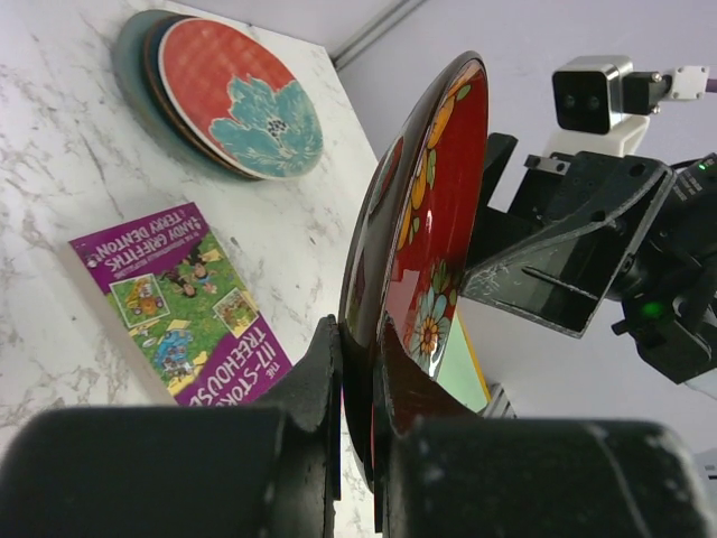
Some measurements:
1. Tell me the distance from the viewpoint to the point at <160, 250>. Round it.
39 centimetres
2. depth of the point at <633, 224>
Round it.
23 centimetres
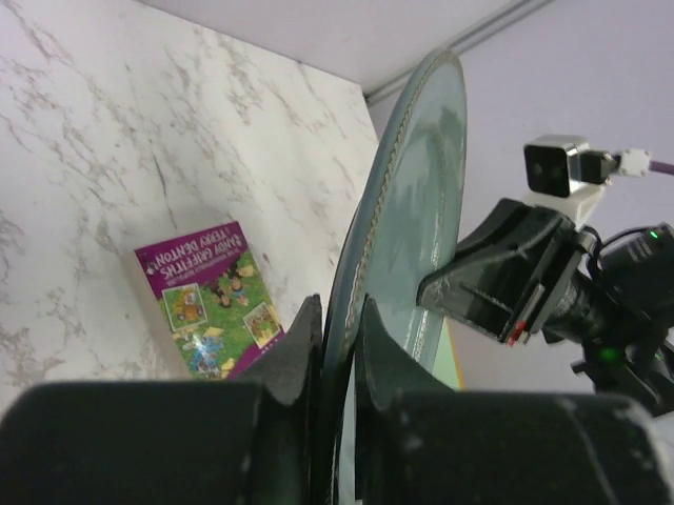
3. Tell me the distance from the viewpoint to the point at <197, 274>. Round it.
40 centimetres
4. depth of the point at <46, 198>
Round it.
34 centimetres
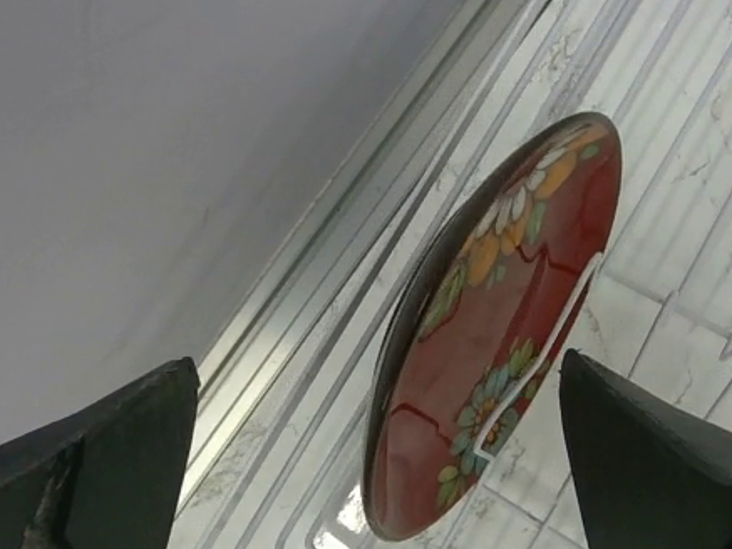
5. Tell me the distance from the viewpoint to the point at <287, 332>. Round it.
33 centimetres
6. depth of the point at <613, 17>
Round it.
33 centimetres
